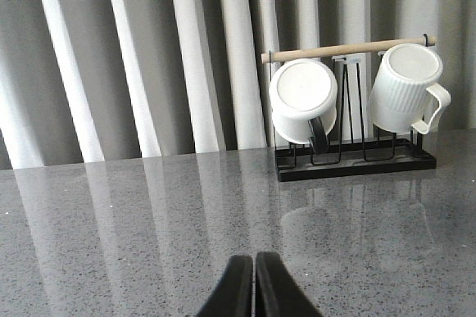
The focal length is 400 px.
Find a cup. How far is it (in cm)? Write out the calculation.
Pixel: (410, 70)
Endpoints: (398, 132), (427, 48)
Size in pixels = sqrt((427 - 398)^2 + (132 - 48)^2) = 89 px
Physical size ≈ 11.8 cm
Depth = focal length * physical size / size in pixels = 400 * 11.8 / 89 = 53.0 cm
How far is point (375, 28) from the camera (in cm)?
73.9
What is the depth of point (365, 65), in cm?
71.3
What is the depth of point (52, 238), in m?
0.471
